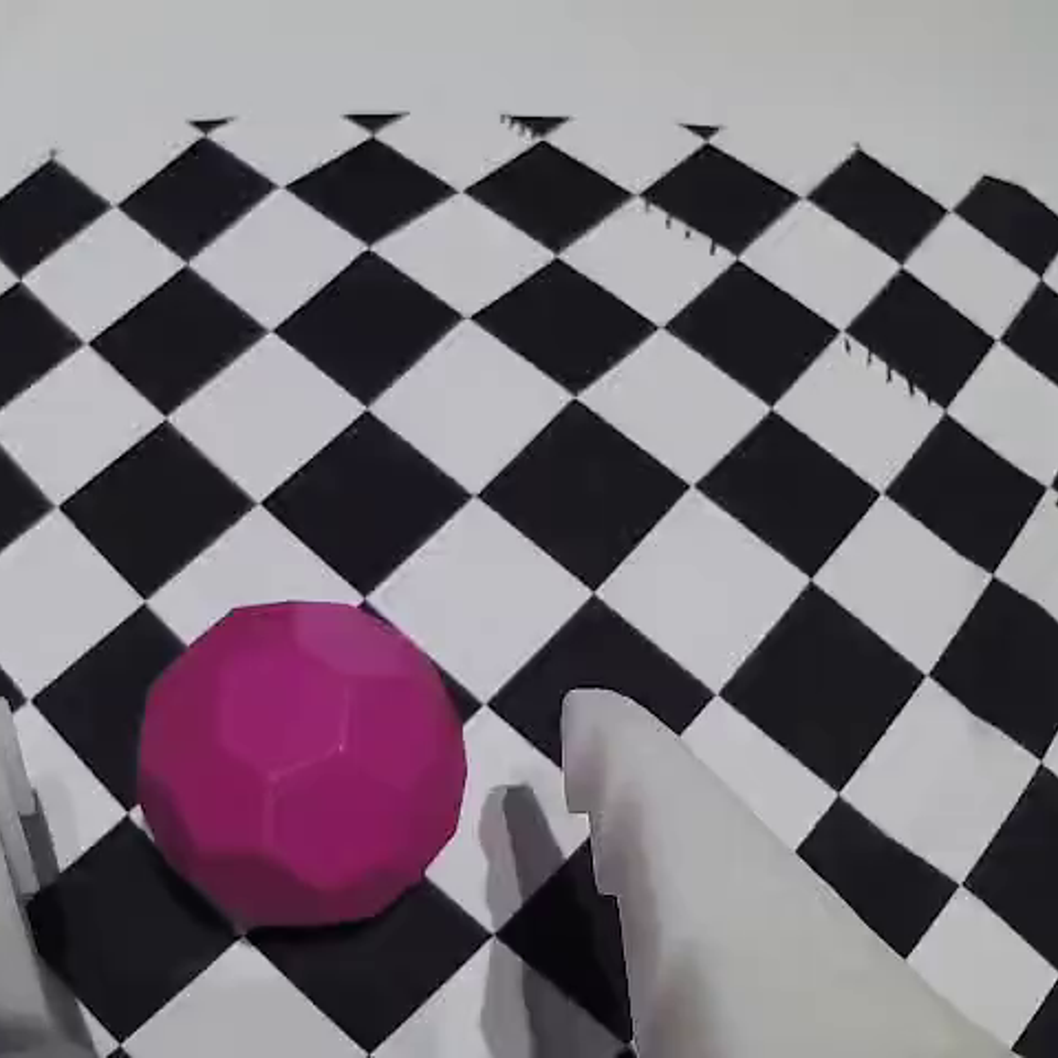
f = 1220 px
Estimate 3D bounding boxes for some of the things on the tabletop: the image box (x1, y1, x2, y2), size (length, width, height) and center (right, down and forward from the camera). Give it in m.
- magenta faceted ball: [139, 602, 465, 928], [0.031, 0.029, 0.032], [-0.023, 0.027, 0.121] m

